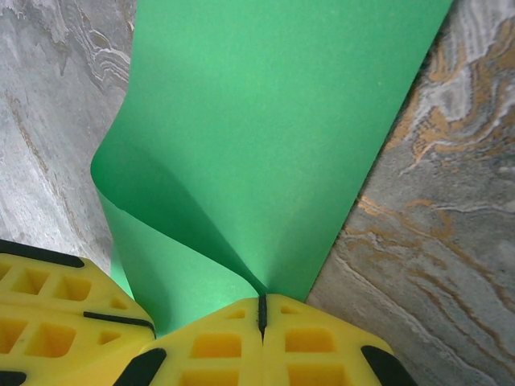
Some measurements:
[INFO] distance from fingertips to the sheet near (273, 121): 6 cm
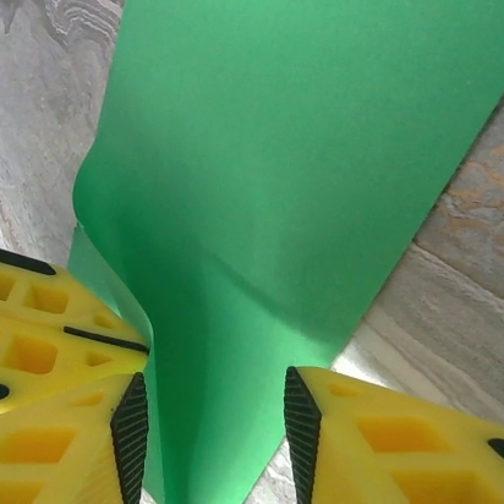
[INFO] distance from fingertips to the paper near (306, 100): 6 cm
